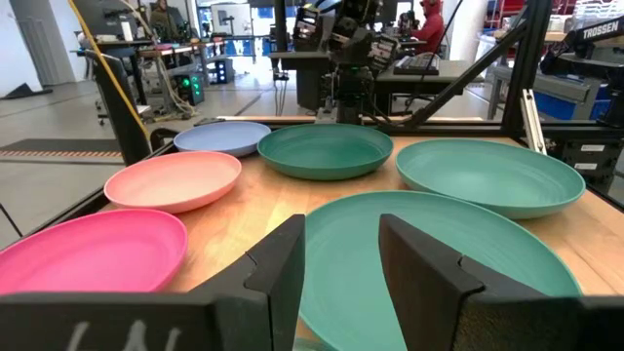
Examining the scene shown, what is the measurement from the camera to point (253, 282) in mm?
62

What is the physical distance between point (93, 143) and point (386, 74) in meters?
3.730

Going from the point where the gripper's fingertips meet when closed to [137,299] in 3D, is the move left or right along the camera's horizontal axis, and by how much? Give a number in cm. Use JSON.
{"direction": "left", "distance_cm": 3.0}

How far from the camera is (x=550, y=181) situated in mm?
465

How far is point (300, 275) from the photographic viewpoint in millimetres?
90

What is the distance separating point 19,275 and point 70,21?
22.148 ft

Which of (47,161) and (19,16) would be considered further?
(19,16)

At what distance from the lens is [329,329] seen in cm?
25.2

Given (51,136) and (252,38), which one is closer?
(51,136)

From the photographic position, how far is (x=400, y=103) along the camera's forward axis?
1.278 metres

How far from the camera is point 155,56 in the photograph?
177.59 inches

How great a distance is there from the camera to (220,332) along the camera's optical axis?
3.6 cm

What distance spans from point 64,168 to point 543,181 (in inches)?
146.93

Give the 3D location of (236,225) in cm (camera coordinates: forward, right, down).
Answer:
(40.5, -10.0, 6.0)

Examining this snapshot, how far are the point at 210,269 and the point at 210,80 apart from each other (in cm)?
558.0

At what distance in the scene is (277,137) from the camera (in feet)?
2.159

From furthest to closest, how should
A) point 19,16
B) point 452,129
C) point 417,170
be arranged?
point 19,16 > point 452,129 > point 417,170

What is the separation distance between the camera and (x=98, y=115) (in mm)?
4385

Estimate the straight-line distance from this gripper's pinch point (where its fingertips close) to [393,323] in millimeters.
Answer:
190

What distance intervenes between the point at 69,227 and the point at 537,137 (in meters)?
0.800

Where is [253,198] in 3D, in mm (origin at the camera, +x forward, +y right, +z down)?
(470, -92, 28)

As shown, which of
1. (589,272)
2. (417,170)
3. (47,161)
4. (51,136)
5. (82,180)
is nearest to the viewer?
(589,272)

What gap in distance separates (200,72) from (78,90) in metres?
2.392

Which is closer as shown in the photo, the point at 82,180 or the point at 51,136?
the point at 82,180

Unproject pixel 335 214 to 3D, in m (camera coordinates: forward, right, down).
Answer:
(0.374, 0.025, 0.042)

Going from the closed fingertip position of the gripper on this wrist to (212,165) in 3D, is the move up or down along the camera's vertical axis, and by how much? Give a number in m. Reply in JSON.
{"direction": "up", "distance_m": 0.044}

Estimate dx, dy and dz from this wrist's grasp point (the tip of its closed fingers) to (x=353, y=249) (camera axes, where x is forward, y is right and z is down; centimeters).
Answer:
(23.9, 3.3, 5.8)
